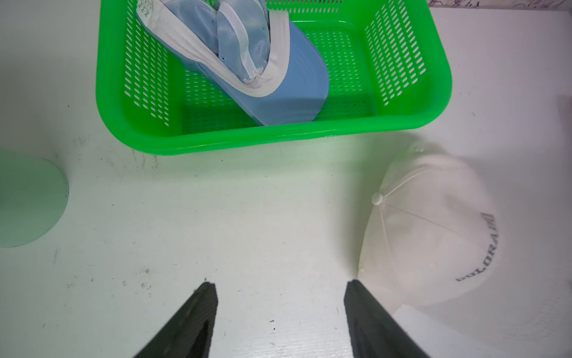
Check if the light blue cap near x=278, y=87 is closer to camera than the green basket near x=277, y=137. No
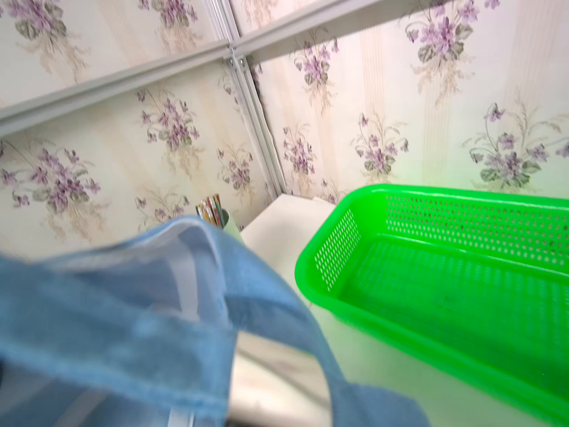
Check if the spot at pixel x=121, y=28 is closer to camera than the spot at pixel x=447, y=330. No
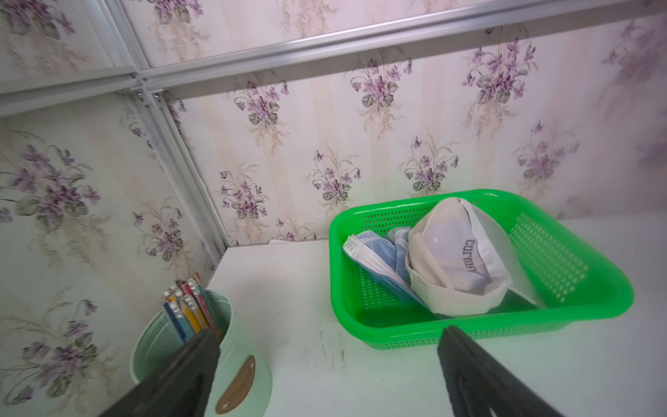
Check if the spot at pixel x=77, y=57 is closer to camera than the spot at pixel x=490, y=114. Yes
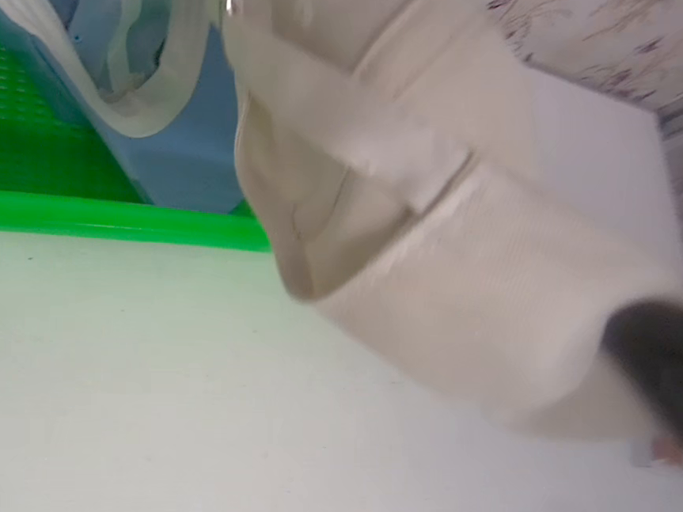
Check if the spot at pixel x=392, y=67 is closer to camera than the spot at pixel x=50, y=325. Yes
